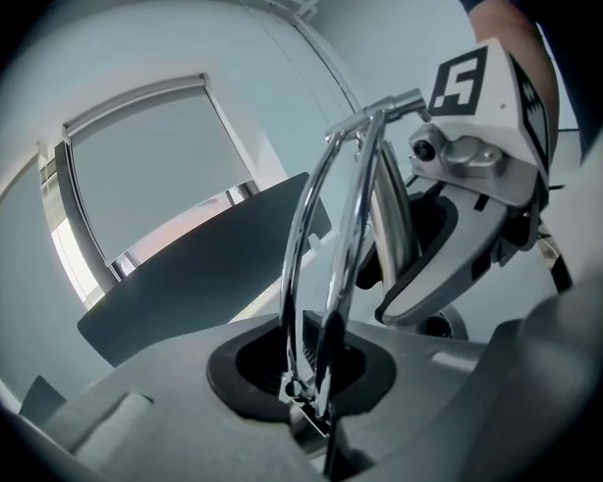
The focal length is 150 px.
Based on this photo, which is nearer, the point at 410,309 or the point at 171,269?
the point at 410,309

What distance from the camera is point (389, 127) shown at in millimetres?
1087

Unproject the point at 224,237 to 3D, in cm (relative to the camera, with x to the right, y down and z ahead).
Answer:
(-18.8, -1.0, 33.8)

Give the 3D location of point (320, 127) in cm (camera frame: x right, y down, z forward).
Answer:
(10.7, -63.9, 70.7)

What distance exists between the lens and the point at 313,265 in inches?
17.96

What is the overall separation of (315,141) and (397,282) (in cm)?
79.1

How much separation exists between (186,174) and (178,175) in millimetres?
32

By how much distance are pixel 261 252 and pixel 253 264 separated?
0.038 meters

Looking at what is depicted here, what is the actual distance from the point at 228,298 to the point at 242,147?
0.649 meters

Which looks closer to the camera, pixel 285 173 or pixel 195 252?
pixel 195 252

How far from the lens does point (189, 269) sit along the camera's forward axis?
11.25 inches

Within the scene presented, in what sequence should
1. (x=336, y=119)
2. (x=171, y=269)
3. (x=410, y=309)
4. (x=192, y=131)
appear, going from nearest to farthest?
(x=410, y=309) → (x=171, y=269) → (x=192, y=131) → (x=336, y=119)

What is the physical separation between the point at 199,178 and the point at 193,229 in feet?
1.216

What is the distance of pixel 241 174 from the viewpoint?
63.3 cm

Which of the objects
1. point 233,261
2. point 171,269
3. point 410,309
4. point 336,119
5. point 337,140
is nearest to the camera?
point 410,309

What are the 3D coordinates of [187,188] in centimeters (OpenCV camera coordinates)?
(-45.7, -20.8, 48.9)

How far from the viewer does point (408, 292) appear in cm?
7.2

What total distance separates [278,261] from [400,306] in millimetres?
380

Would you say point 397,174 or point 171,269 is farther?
point 171,269

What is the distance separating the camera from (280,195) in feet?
1.421

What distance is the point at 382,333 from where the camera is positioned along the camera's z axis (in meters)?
0.067

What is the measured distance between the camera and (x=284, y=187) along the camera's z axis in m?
0.443

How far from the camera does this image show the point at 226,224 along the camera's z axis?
34.0 centimetres
